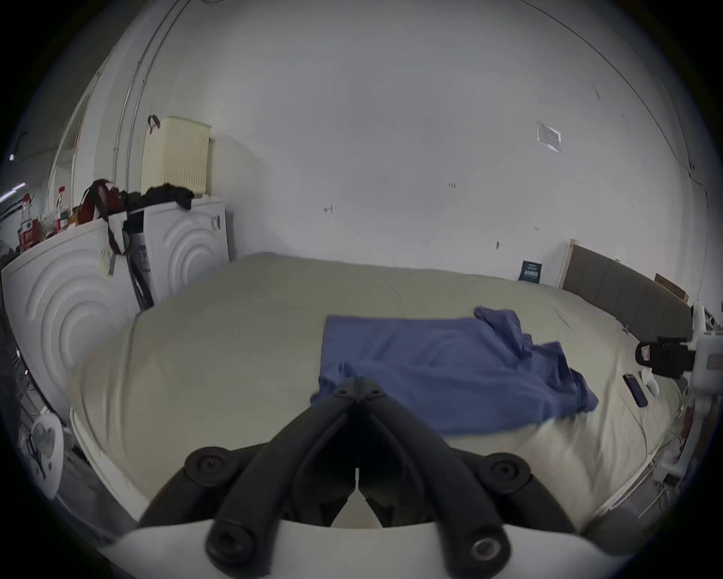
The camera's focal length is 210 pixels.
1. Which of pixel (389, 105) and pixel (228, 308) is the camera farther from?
Pixel (389, 105).
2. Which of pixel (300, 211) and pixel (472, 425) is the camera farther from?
Pixel (300, 211).
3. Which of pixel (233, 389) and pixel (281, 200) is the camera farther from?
Pixel (281, 200).
